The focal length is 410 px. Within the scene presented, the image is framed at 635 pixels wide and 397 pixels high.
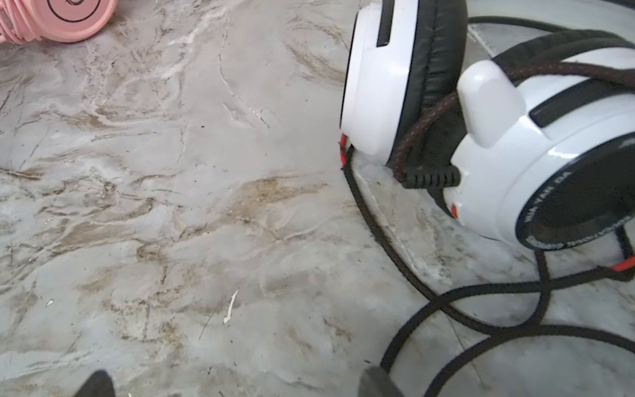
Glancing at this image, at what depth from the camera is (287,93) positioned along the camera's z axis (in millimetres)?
317

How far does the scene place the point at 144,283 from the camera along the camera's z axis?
23.1 centimetres

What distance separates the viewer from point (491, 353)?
21.9 centimetres

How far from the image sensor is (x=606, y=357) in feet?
0.723

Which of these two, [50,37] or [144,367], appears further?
[50,37]

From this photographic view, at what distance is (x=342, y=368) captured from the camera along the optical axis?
212 millimetres

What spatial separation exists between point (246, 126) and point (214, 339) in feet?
0.478

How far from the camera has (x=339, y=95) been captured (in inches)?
12.41

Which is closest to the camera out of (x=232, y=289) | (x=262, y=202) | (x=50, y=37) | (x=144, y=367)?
(x=144, y=367)

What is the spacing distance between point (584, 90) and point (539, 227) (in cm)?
5.7

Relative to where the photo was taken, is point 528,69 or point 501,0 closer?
point 528,69

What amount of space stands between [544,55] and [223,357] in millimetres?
193

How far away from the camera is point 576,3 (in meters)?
0.331

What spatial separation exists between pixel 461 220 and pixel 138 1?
386 mm

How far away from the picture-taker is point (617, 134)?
0.571 ft

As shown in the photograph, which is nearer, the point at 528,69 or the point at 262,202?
the point at 528,69

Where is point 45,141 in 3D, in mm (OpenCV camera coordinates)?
(-221, -42, 292)

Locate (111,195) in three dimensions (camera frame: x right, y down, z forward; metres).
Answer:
(-0.145, -0.002, 0.264)

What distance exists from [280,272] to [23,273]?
0.164m

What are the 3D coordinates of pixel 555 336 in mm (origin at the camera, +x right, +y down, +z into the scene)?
(107, 59, 225)

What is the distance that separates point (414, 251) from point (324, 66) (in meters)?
0.163

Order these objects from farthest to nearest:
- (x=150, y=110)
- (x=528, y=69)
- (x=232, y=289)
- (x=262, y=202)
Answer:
1. (x=150, y=110)
2. (x=262, y=202)
3. (x=232, y=289)
4. (x=528, y=69)

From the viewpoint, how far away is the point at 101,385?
0.083 metres
